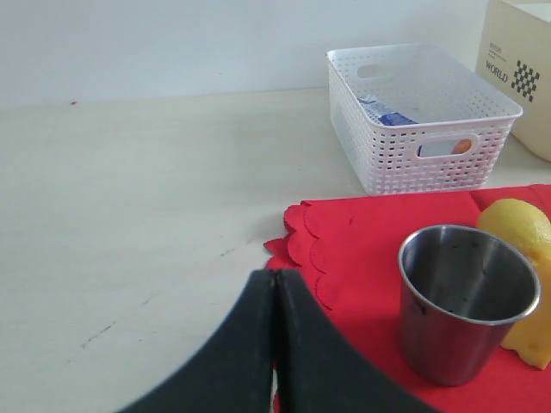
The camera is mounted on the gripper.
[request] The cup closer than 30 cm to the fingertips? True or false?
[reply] True
